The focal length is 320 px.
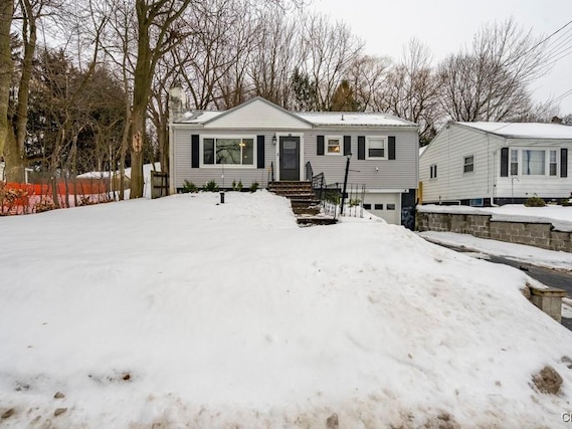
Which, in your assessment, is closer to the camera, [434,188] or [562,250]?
[562,250]

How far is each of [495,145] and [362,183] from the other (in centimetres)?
617

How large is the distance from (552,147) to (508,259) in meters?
8.61

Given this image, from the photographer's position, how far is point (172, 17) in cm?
1351

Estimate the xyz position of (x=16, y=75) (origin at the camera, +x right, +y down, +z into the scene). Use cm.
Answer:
(-878, -452, 1020)

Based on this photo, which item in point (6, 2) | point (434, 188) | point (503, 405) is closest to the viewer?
point (503, 405)

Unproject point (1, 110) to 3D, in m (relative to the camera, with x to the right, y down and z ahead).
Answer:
(-8.01, -2.95, 8.81)

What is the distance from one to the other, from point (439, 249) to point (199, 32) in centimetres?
1504

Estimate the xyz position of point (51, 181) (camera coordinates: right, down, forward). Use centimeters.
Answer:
(-817, -116, 1096)

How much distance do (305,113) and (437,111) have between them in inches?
699

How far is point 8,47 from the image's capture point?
9.14 meters

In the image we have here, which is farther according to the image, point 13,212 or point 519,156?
point 519,156

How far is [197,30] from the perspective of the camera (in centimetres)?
1755

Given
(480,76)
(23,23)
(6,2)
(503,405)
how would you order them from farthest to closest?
(480,76), (23,23), (6,2), (503,405)

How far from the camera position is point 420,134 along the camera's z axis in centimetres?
2975

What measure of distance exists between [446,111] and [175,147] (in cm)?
2491

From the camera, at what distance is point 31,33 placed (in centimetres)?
1211

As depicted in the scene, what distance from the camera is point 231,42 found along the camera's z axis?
23.4 m

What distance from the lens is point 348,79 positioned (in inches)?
1089

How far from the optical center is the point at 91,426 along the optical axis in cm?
211

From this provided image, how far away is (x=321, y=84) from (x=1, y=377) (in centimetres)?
2830

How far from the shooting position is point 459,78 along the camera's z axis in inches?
1078

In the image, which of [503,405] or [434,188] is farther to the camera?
[434,188]
